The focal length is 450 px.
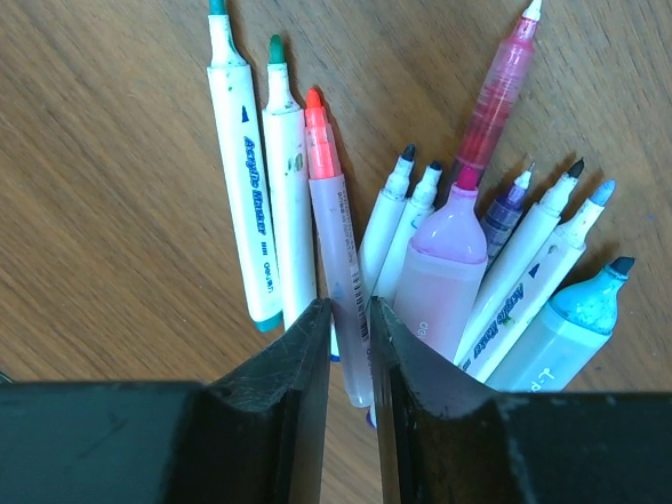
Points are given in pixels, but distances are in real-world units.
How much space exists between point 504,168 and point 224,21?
9.1cm

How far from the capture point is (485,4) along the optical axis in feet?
0.38

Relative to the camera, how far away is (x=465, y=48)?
12.2 cm

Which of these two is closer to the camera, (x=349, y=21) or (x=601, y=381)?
(x=349, y=21)

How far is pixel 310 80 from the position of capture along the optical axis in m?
0.13

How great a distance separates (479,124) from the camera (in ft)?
0.40

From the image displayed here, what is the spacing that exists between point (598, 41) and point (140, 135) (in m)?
0.14

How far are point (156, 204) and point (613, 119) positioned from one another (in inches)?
5.91

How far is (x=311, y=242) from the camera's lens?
0.15m

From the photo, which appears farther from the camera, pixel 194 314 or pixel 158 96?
pixel 194 314

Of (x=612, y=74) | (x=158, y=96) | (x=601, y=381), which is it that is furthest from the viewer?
(x=601, y=381)

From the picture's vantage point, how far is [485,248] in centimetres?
12.9

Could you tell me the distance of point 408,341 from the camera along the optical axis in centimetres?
10.2

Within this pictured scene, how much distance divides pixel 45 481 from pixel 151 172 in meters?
0.14

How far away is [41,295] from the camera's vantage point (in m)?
0.20

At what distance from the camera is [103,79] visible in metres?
0.14

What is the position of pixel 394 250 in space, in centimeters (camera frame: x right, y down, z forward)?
(1.9, 0.0, 14.5)

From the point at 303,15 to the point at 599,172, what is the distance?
0.320 feet

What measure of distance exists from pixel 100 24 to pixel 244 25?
4.5cm

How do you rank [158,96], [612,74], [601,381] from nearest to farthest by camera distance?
[612,74], [158,96], [601,381]

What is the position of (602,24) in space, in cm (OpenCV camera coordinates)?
(6.9, -5.9, 11.3)

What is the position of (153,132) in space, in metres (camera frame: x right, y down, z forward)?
(-0.060, -0.040, 0.151)

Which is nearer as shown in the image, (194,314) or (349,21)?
(349,21)
